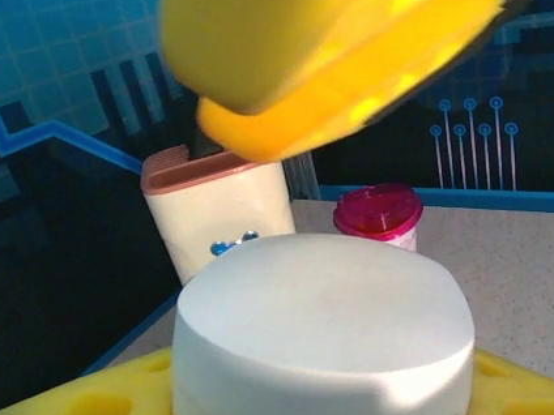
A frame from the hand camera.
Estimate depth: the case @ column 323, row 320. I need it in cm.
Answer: About 6.3cm from the camera.
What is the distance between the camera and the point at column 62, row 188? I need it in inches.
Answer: It's roughly 22.8in from the lens.
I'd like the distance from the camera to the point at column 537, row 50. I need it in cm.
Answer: It's roughly 62.1cm from the lens.
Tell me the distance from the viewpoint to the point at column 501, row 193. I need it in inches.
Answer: Its depth is about 28.9in.
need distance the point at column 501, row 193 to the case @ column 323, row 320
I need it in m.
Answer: roughly 0.748m
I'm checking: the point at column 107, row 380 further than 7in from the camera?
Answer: Nope
